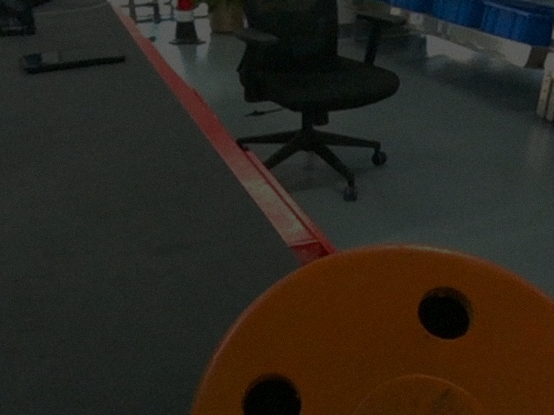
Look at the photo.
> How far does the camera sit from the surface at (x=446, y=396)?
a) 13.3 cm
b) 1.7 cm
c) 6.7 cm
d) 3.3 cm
c
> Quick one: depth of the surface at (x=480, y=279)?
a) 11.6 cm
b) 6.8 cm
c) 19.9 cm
b
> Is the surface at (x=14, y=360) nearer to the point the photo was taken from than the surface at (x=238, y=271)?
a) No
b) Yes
b
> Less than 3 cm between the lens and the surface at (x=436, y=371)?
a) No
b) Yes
a
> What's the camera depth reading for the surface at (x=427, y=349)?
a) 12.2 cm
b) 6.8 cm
b
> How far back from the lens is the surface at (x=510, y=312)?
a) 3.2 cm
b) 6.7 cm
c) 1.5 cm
b
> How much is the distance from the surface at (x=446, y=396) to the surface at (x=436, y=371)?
0.3 cm
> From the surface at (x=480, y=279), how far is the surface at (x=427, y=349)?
1.0 cm
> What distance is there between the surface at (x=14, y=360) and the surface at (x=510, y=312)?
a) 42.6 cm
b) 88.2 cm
a
